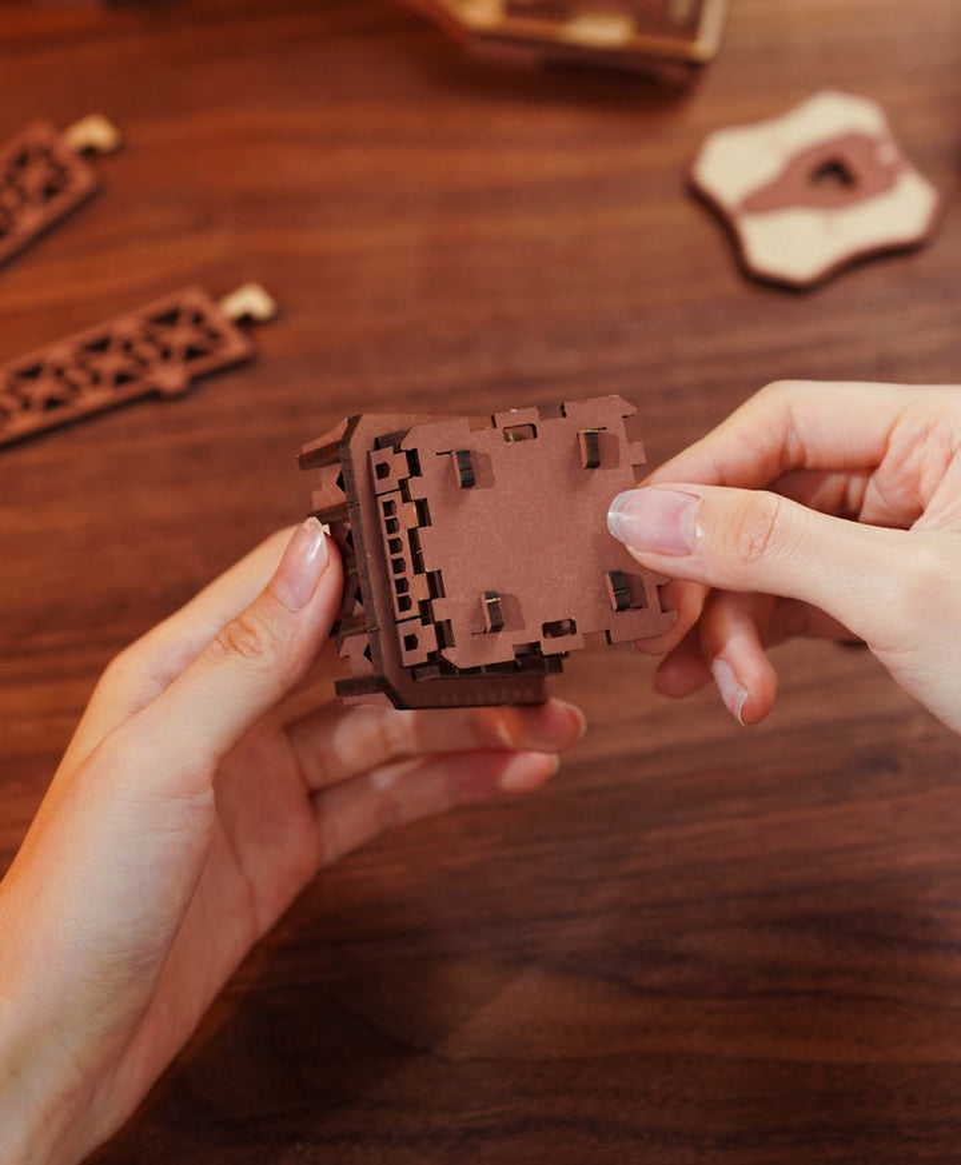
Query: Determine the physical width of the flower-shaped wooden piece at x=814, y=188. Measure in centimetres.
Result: Approximately 4.9 centimetres.
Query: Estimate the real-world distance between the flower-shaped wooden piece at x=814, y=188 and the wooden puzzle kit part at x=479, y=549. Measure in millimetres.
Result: Approximately 201 millimetres.
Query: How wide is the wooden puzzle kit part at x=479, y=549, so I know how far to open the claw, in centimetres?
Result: Approximately 5.1 centimetres.
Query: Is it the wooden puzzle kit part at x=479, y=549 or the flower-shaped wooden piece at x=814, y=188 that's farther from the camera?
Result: The flower-shaped wooden piece.
